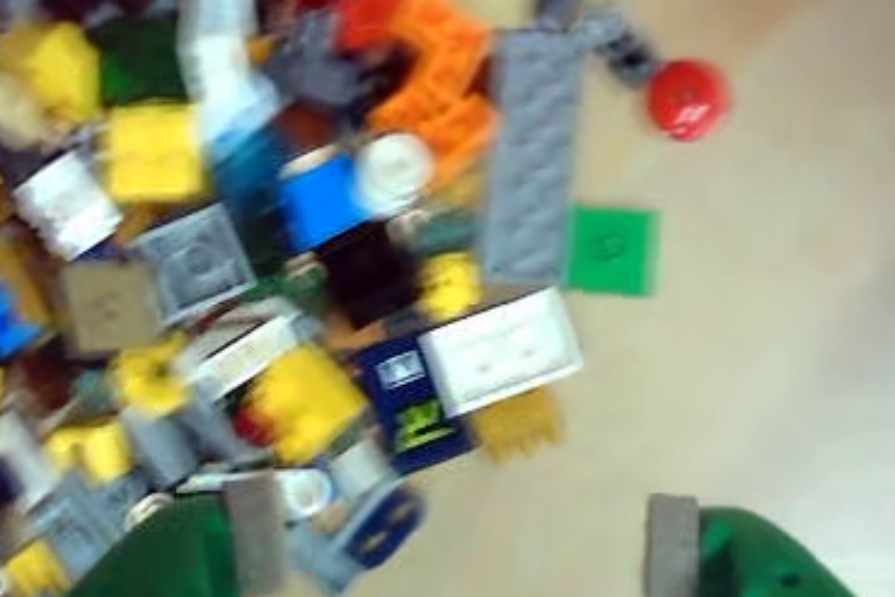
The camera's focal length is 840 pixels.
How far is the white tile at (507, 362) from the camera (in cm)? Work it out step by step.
True size ≈ 1.9 cm
Edges: (488, 310), (518, 392)
Apparent size = sqrt((518 - 488)^2 + (392 - 310)^2) = 87 px
Depth = focal length * true size / apparent size = 840 * 1.9 / 87 = 18.3 cm
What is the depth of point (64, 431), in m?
0.177
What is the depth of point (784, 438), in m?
0.174
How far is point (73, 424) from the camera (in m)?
0.178
